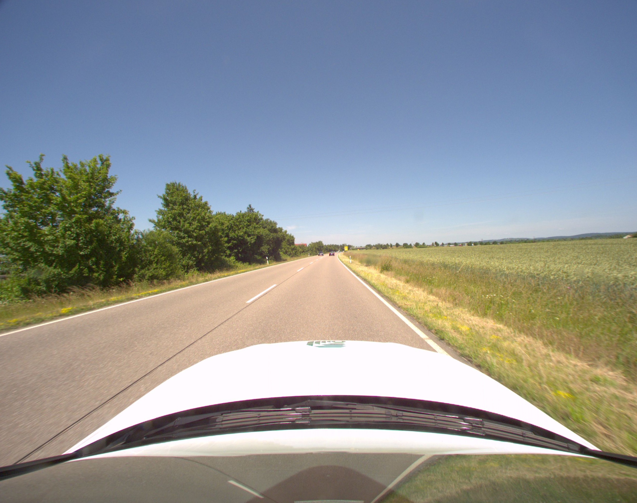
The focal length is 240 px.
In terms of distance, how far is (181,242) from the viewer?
18981 millimetres

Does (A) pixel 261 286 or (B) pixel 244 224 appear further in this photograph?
(B) pixel 244 224

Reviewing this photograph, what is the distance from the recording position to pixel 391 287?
9687mm

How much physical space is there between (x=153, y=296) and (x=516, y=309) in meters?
11.3

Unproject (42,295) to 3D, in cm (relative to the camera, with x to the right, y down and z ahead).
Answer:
(-1238, 196, 1052)

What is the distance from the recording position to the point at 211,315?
5947 mm

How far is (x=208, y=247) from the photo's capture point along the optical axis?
67.1 ft

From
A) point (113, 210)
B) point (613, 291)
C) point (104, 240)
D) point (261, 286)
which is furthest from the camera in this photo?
point (113, 210)

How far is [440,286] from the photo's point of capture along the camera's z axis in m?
9.89

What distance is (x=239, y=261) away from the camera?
29.7 meters

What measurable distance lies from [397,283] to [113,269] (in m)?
14.1

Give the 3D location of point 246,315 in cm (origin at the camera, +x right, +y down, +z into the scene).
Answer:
(-190, 159, 590)

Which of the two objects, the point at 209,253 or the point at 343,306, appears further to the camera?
the point at 209,253

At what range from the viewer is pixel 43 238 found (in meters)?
9.66

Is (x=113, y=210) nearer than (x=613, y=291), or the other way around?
(x=613, y=291)

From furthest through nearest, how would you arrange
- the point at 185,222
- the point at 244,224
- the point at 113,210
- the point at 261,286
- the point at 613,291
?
the point at 244,224
the point at 185,222
the point at 113,210
the point at 261,286
the point at 613,291

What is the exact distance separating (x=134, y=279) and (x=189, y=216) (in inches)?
320

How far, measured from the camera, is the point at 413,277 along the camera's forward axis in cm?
1318

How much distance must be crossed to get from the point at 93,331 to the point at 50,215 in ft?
36.8

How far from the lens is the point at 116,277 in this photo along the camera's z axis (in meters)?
11.8

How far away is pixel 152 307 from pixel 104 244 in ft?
24.0

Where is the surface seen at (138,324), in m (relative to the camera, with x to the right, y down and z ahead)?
(-4.10, 1.63, 5.31)

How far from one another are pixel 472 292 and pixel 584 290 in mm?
2839
